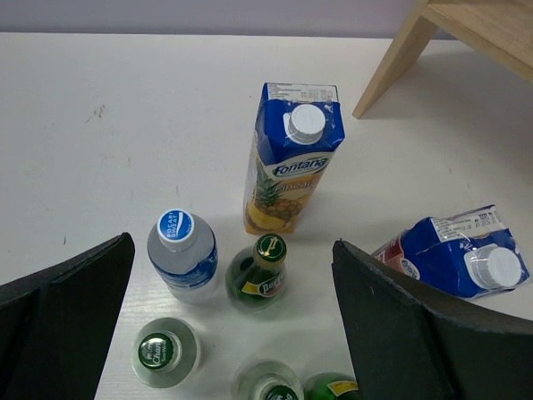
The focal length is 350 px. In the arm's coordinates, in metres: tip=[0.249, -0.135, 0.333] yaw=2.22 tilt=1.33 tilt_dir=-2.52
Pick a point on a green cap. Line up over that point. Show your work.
Green cap: at (156, 347)
Spot straight below the gripper: (211, 328)
Gap right in the picture: about -0.046 m
Gap up in the picture: about -0.033 m
Picture right, in the arm's axes = (cos(yaw), sin(yaw)) = (cos(2.22), sin(2.22)) = (-0.605, 0.797)
Picture up, in the arm's axes = (-sin(yaw), cos(yaw)) = (-0.797, -0.605)
Move = gap right * picture right + gap up * picture up = -0.046 * (-0.605, 0.797) + (-0.033) * (-0.797, -0.605) = (0.054, -0.017) m
Goal = tip + move = (0.249, -0.135) + (0.054, -0.017) = (0.303, -0.152) m
Length of the move = sqrt(0.054^2 + (-0.017)^2) = 0.057 m
Lined up before the move (within 0.02 m)? 0.057 >= 0.02, so no
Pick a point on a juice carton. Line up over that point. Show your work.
Juice carton: at (299, 130)
Spot straight below the gripper: (211, 328)
Gap right in the picture: about 0.057 m
Gap up in the picture: about 0.128 m
Picture right, in the arm's axes = (cos(yaw), sin(yaw)) = (cos(2.22), sin(2.22)) = (-0.605, 0.797)
Picture up, in the arm's axes = (-sin(yaw), cos(yaw)) = (-0.797, -0.605)
Move = gap right * picture right + gap up * picture up = 0.057 * (-0.605, 0.797) + 0.128 * (-0.797, -0.605) = (-0.137, -0.032) m
Goal = tip + move = (0.249, -0.135) + (-0.137, -0.032) = (0.112, -0.167) m
Length of the move = sqrt((-0.137)^2 + (-0.032)^2) = 0.141 m
Lined up before the move (within 0.02 m)? 0.141 >= 0.02, so no
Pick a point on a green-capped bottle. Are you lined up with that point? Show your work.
Green-capped bottle: at (256, 271)
Spot straight below the gripper: (211, 328)
Gap right in the picture: about 0.036 m
Gap up in the picture: about 0.038 m
Picture right, in the arm's axes = (cos(yaw), sin(yaw)) = (cos(2.22), sin(2.22)) = (-0.605, 0.797)
Picture up, in the arm's axes = (-sin(yaw), cos(yaw)) = (-0.797, -0.605)
Move = gap right * picture right + gap up * picture up = 0.036 * (-0.605, 0.797) + 0.038 * (-0.797, -0.605) = (-0.052, 0.006) m
Goal = tip + move = (0.249, -0.135) + (-0.052, 0.006) = (0.197, -0.129) m
Length of the move = sqrt((-0.052)^2 + 0.006^2) = 0.052 m
Lined up (within 0.02 m)? 0.052 >= 0.02, so no
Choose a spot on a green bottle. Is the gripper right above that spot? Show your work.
Green bottle: at (331, 392)
Spot straight below the gripper: (211, 328)
Gap right in the picture: about 0.114 m
Gap up in the picture: about -0.066 m
Picture right, in the arm's axes = (cos(yaw), sin(yaw)) = (cos(2.22), sin(2.22)) = (-0.605, 0.797)
Picture up, in the arm's axes = (-sin(yaw), cos(yaw)) = (-0.797, -0.605)
Move = gap right * picture right + gap up * picture up = 0.114 * (-0.605, 0.797) + (-0.066) * (-0.797, -0.605) = (-0.016, 0.131) m
Goal = tip + move = (0.249, -0.135) + (-0.016, 0.131) = (0.233, -0.004) m
Length of the move = sqrt((-0.016)^2 + 0.131^2) = 0.132 m
Lined up (within 0.02 m)? 0.132 >= 0.02, so no
